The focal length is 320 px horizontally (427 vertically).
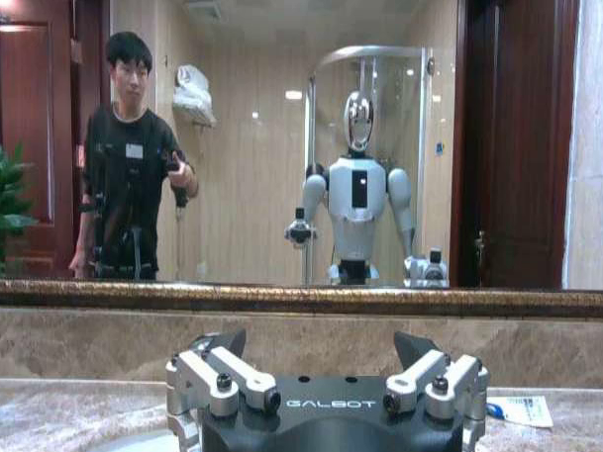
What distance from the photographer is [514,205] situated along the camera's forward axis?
1615 mm

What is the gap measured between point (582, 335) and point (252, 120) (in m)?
2.792

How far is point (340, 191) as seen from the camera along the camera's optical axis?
1.466 metres

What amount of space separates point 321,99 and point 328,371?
99.51 inches

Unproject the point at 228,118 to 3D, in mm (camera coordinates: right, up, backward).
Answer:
(-685, 765, -3079)

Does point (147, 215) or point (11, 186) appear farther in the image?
point (147, 215)

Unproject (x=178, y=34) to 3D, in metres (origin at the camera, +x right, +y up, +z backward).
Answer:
(-0.924, 1.089, -2.465)

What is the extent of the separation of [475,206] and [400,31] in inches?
60.43

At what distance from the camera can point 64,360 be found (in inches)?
25.56

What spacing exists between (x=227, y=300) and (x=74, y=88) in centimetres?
203.4

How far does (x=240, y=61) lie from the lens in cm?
306.1

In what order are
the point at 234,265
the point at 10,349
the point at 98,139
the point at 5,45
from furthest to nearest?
the point at 234,265, the point at 5,45, the point at 98,139, the point at 10,349

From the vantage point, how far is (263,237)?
10.059 feet

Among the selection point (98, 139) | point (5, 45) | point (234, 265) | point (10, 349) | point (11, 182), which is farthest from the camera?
point (234, 265)

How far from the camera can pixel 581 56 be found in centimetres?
126.2

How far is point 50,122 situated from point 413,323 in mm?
2340

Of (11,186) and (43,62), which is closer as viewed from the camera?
(11,186)

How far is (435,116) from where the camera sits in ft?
7.560

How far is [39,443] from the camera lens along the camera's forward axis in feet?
1.597

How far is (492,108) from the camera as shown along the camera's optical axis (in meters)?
1.815

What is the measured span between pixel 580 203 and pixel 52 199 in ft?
9.280

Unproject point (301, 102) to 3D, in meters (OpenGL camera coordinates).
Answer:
(0.009, 0.877, -3.071)

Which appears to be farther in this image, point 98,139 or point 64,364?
point 98,139
